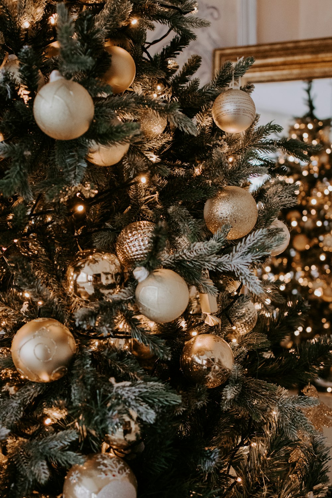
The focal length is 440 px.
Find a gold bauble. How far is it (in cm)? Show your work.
Pixel: (63, 108)
Edges: (50, 73), (74, 138)
Span in pixels = √((74 − 50)² + (138 − 73)²) = 69 px
Physical span ≈ 8.1 cm
Depth = focal length × physical span ÷ span in pixels = 440 × 8.1 ÷ 69 = 51.7 cm
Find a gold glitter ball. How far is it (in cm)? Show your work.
Pixel: (231, 211)
Edges: (204, 210), (258, 212)
Span in pixels = √((258 − 204)² + (212 − 210)²) = 54 px
Physical span ≈ 8.4 cm
Depth = focal length × physical span ÷ span in pixels = 440 × 8.4 ÷ 54 = 68.4 cm
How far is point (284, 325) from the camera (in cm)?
93.5
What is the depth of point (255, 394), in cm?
67.6
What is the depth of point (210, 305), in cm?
66.3
